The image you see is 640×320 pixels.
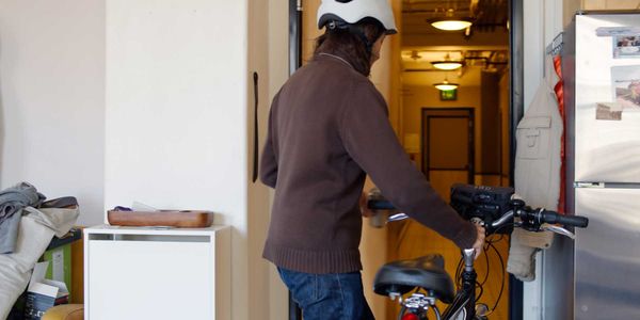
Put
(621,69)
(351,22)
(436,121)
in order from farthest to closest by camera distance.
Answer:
(436,121)
(621,69)
(351,22)

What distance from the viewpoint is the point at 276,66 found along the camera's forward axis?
3.02 meters

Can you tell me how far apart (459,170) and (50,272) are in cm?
1111

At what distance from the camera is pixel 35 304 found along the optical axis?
2.83m

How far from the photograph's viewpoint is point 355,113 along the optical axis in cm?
143

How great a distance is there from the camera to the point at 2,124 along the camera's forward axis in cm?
356

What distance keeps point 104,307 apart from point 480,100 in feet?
36.1

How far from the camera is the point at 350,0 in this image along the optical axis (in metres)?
1.58

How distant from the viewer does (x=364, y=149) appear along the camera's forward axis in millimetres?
1412

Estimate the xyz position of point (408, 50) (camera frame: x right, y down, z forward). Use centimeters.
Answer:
(133, -166, 895)

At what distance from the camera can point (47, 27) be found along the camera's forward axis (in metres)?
3.55

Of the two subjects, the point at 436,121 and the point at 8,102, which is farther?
the point at 436,121

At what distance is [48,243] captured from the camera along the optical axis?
286 cm

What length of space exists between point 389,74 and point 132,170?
225 cm

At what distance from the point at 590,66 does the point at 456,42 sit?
21.4ft

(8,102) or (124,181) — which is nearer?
(124,181)

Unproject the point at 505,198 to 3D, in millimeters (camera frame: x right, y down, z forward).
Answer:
(535, 113, 1709)

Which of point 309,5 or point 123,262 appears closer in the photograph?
point 123,262

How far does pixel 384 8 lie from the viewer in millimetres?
1641

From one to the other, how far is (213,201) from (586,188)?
60.7 inches

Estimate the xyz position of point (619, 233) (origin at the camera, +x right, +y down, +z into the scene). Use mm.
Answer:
(1146, 280, 2264)

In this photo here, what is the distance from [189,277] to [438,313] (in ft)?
3.94

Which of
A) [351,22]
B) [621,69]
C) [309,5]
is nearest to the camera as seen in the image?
[351,22]
